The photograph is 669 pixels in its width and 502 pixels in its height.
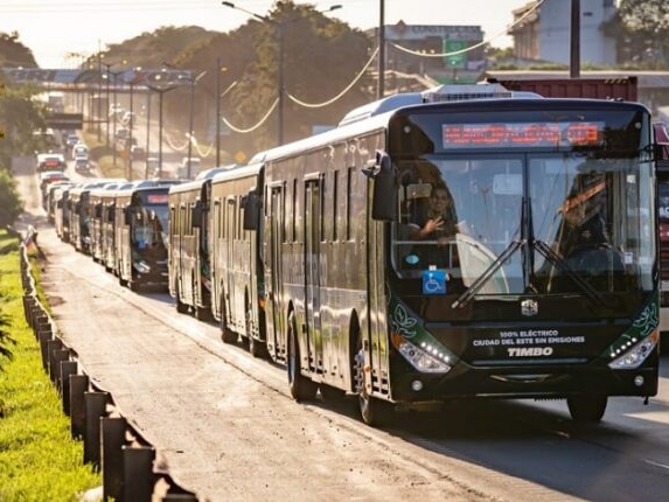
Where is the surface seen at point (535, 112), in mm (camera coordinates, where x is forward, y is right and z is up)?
(17971, 1784, 1229)

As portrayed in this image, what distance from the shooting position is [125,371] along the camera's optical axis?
29.2 meters

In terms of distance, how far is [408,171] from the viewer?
58.5 ft

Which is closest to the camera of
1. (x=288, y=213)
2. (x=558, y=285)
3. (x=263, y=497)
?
(x=263, y=497)

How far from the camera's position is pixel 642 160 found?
17917mm

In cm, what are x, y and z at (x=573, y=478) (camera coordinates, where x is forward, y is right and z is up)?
(1502, 178, -169)

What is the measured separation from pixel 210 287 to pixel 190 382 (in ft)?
49.7

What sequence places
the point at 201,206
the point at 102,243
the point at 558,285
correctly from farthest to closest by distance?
the point at 102,243, the point at 201,206, the point at 558,285

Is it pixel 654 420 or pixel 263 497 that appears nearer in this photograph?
pixel 263 497

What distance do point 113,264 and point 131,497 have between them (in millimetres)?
59968

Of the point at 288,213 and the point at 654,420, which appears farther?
the point at 288,213

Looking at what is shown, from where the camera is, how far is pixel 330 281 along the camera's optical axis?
20.9m

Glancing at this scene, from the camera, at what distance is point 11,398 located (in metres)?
25.5

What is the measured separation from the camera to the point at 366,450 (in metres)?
17.4

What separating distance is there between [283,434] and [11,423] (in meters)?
4.73

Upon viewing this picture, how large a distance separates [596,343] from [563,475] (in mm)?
2818

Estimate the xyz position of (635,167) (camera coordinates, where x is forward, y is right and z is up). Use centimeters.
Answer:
(1787, 266, 74)

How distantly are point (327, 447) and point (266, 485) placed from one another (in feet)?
8.40

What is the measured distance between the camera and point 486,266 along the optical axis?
17654mm

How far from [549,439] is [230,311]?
56.0 feet

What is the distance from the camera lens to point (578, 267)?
17.7m

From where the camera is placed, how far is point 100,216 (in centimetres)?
7773
